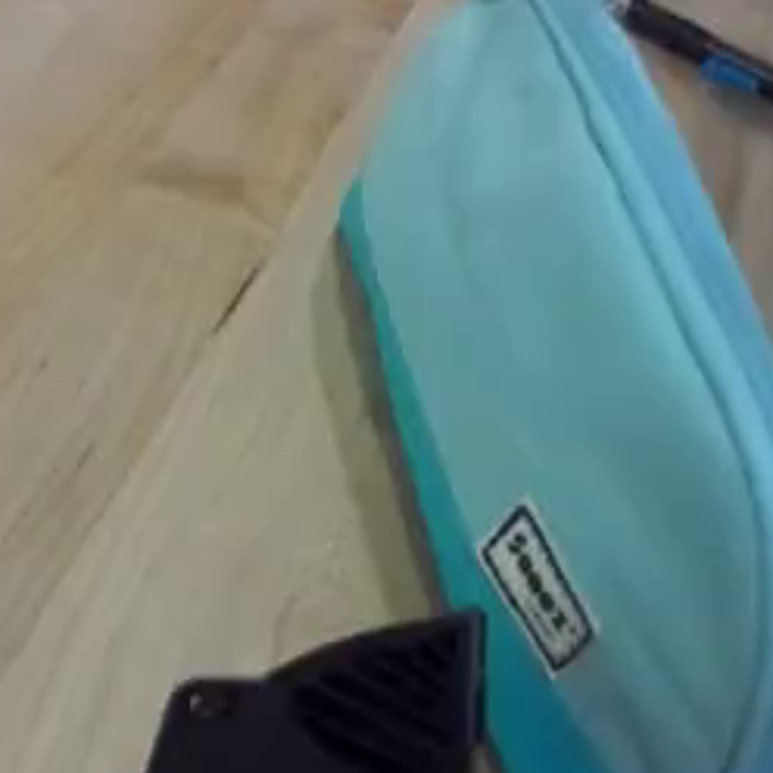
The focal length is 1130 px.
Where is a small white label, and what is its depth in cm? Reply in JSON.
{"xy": [518, 556], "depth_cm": 23.3}
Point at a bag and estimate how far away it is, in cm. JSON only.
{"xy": [596, 406], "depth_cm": 21.5}
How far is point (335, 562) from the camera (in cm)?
27.8
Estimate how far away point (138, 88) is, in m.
0.36
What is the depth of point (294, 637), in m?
0.26
